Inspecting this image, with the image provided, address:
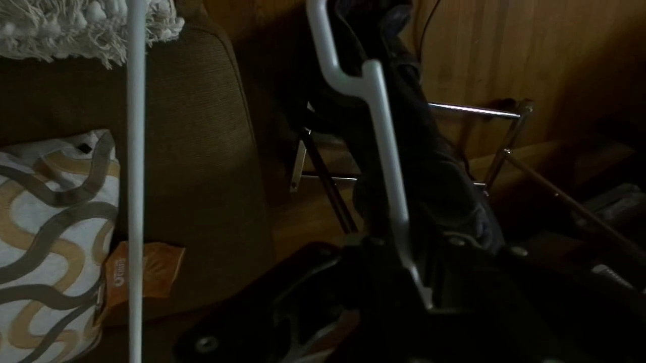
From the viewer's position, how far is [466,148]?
1328mm

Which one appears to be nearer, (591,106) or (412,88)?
(412,88)

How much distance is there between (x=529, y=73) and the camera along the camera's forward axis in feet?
4.028

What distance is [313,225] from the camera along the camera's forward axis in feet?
4.313

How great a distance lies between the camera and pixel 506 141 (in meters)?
1.210

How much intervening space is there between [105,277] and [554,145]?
5.089 ft

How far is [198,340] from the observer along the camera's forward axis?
83 mm

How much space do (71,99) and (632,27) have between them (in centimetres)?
163.9

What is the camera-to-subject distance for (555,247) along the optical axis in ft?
4.260

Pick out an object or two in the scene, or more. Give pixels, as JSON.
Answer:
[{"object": "hanger", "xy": [387, 141]}]

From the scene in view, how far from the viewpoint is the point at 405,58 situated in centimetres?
73.2

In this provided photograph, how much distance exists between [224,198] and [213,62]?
22.2 centimetres

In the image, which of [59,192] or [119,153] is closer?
[59,192]

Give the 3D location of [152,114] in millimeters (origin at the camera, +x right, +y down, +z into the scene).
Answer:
(-246, -98, 525)

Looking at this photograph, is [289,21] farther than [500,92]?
No

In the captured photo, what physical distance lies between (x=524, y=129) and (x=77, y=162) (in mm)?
1377

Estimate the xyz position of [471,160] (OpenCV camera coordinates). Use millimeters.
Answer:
(537, -86, 1364)

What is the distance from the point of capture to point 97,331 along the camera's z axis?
60.1 centimetres
